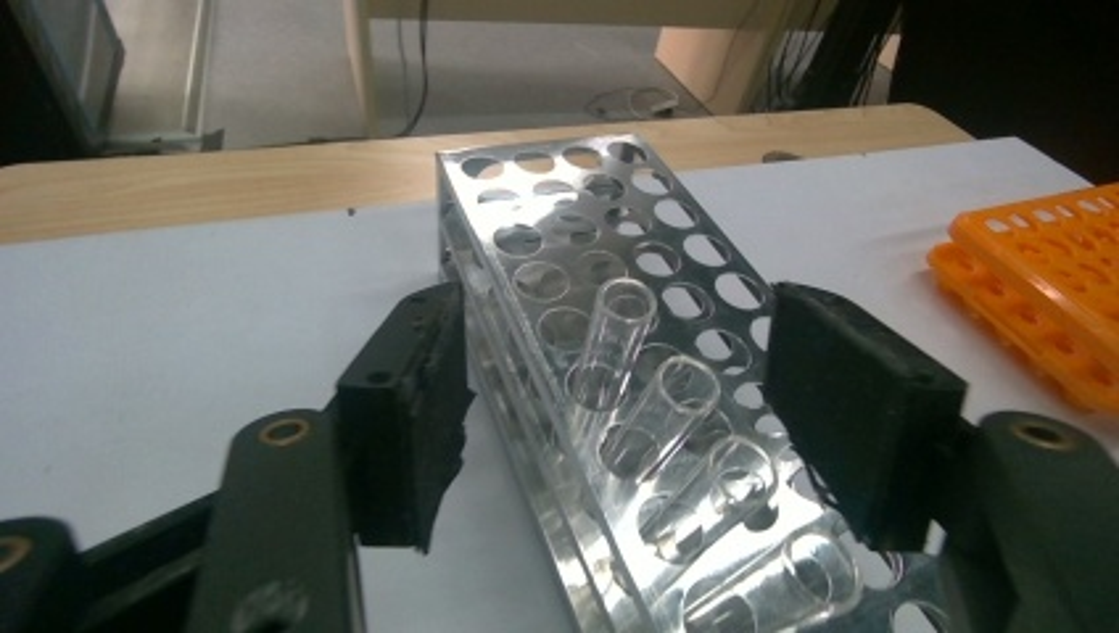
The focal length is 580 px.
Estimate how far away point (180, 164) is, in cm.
36.2
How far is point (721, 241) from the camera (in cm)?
23.3
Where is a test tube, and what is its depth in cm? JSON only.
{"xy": [624, 312], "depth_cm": 19.7}
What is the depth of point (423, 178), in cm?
38.8
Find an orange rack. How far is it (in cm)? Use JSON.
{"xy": [1027, 262], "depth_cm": 30.4}
